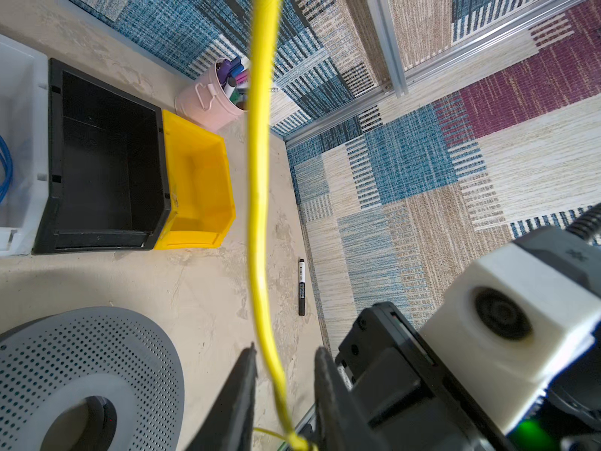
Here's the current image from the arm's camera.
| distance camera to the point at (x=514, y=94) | 0.610 m |
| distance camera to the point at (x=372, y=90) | 0.750 m |
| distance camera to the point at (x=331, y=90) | 0.713 m |
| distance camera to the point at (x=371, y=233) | 0.759 m |
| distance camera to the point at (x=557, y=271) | 0.087 m |
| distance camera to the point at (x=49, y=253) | 0.243 m |
